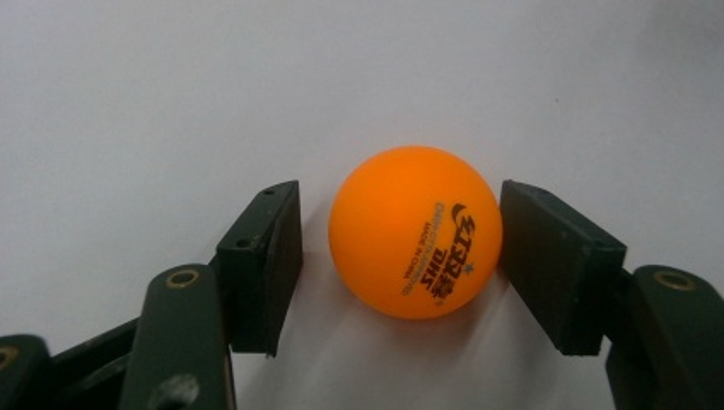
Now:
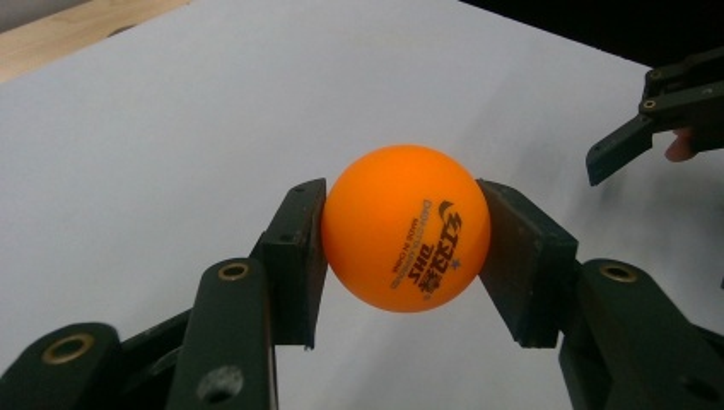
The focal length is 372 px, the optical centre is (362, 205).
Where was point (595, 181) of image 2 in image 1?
moved
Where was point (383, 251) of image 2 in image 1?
moved
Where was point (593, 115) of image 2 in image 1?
out of view
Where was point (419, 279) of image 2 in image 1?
moved
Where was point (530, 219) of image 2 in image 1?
on the gripper
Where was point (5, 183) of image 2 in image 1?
out of view
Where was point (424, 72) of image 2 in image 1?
out of view
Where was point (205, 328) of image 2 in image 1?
on the gripper
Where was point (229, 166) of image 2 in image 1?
[185, 46]
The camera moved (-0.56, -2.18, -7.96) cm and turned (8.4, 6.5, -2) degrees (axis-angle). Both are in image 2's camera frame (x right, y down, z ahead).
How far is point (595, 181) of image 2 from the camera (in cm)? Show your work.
Match in image 1: it moved, so can't triangulate
Depth by eye ≈ 21.2 cm
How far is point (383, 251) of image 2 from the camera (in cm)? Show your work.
Match in image 1: it moved, so can't triangulate
Depth by eye ≈ 8.0 cm
